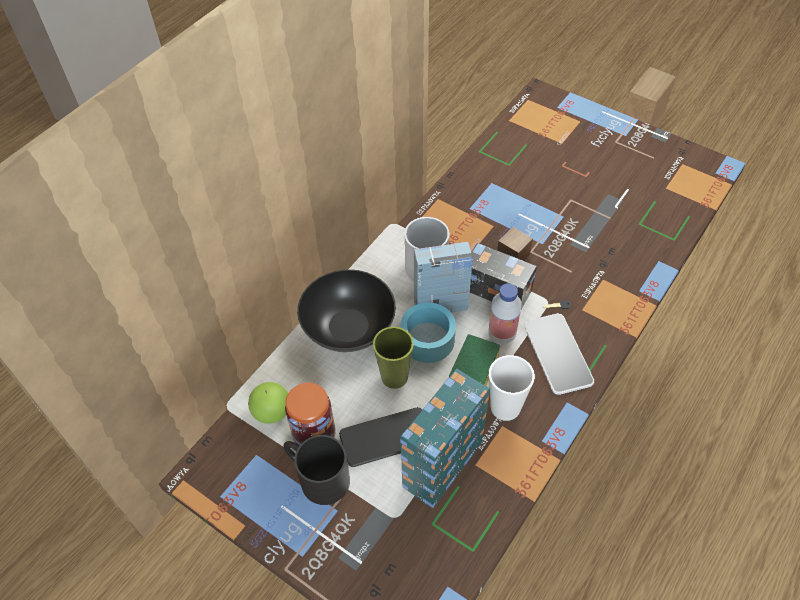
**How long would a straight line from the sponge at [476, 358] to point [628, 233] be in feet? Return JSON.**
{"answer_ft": 1.5}

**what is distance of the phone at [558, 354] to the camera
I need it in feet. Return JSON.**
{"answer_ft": 4.6}

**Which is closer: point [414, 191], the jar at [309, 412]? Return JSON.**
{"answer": "jar at [309, 412]"}

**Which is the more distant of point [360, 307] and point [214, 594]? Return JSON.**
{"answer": "point [214, 594]"}

